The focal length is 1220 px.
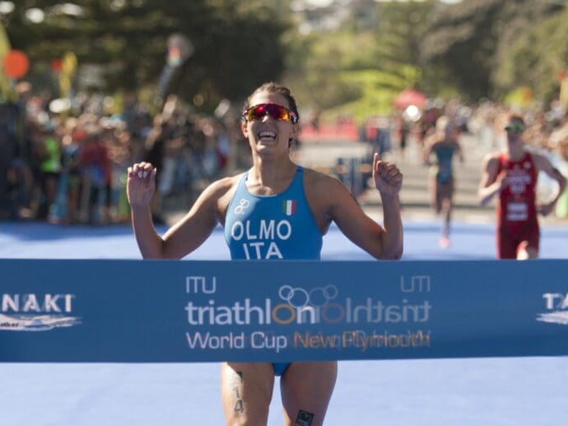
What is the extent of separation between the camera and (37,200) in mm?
21878

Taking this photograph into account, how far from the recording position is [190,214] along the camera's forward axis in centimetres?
554

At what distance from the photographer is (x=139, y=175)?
5234 mm

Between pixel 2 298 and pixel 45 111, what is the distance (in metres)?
24.2

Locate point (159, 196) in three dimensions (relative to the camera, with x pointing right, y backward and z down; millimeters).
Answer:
(-2264, -22189, -294)

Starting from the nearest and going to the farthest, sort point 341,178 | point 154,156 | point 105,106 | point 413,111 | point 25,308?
point 25,308 → point 154,156 → point 341,178 → point 413,111 → point 105,106

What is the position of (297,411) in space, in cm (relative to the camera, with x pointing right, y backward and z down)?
(6, -520, 84)

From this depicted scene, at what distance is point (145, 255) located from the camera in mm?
5406

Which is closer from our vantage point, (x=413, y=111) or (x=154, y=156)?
(x=154, y=156)

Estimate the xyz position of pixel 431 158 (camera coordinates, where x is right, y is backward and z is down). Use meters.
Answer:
(2.17, -18.03, -0.80)

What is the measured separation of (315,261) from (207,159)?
27.7m

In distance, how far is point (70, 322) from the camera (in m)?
4.87

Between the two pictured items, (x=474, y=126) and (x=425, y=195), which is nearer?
(x=425, y=195)

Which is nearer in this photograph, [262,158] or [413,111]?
[262,158]

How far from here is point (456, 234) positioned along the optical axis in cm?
2080

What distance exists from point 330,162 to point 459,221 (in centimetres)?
2398

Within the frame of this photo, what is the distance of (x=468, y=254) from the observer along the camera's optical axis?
57.4ft

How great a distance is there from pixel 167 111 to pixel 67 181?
3.05 metres

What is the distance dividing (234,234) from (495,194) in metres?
5.57

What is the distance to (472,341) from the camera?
498 cm

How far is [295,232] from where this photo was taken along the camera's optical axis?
525cm

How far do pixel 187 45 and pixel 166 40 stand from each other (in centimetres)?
3185

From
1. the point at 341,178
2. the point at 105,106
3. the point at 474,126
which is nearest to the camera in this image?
the point at 341,178
